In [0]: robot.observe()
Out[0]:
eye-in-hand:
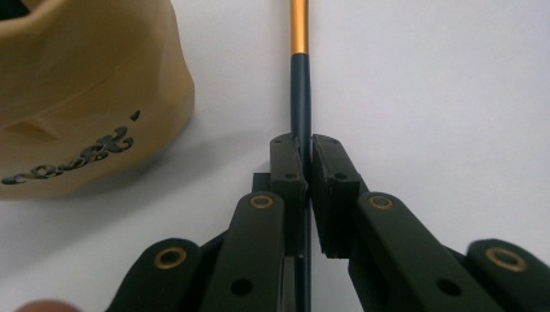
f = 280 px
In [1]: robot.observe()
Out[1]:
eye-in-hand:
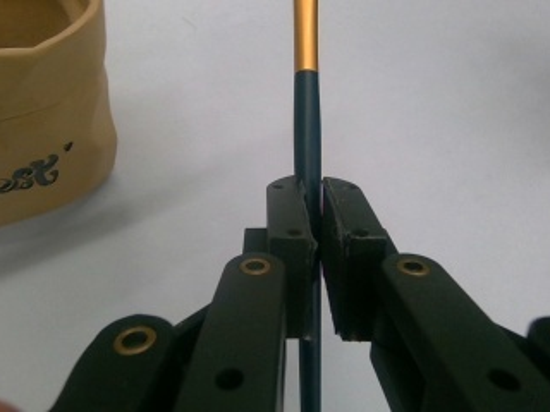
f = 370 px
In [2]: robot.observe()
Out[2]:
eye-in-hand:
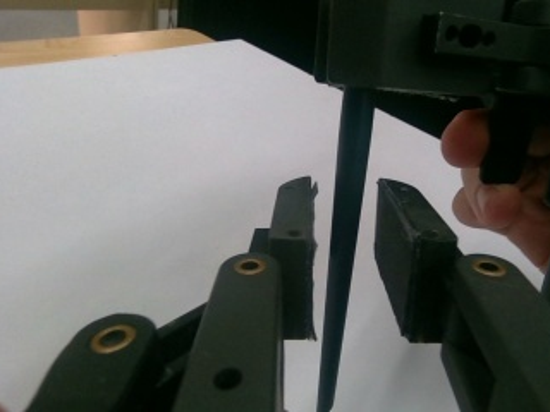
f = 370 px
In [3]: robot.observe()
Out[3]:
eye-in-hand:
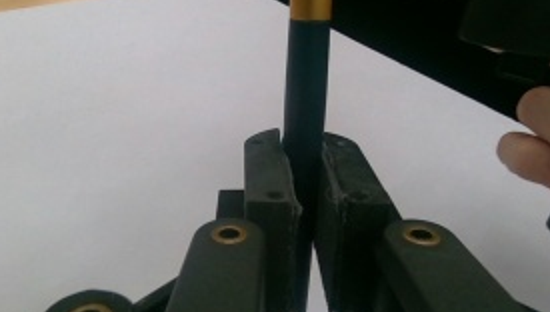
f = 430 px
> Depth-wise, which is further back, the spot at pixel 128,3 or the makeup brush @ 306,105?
the spot at pixel 128,3
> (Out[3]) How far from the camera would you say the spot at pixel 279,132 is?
approx. 11.4 centimeters
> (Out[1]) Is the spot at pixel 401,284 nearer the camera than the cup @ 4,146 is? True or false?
true
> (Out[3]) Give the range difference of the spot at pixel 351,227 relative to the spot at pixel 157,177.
approx. -16.5 centimeters
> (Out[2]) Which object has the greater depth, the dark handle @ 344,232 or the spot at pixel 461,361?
the dark handle @ 344,232
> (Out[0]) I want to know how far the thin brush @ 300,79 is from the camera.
approx. 10.1 centimeters
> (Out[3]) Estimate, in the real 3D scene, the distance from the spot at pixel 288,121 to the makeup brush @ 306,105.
approx. 0.5 centimeters
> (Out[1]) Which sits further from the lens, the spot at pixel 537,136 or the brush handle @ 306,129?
the spot at pixel 537,136
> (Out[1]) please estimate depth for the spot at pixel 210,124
approx. 18.2 centimeters
